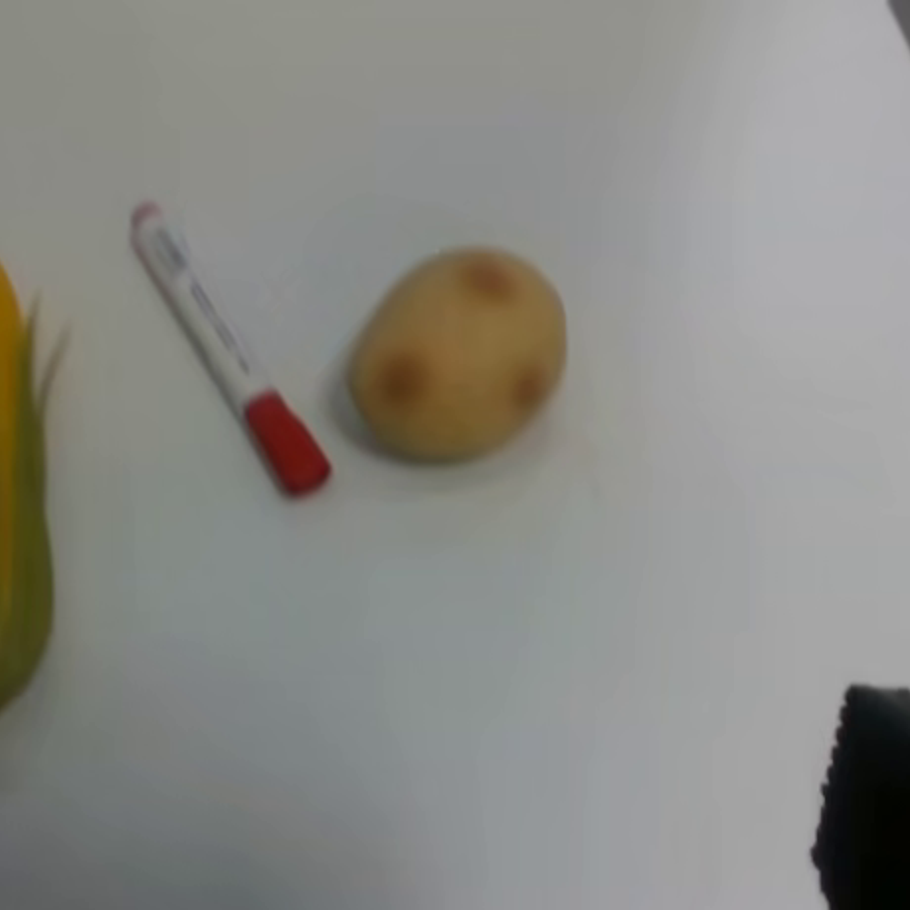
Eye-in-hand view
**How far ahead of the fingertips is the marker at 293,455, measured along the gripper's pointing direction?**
About 28 centimeters.

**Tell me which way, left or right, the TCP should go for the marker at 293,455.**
Left.

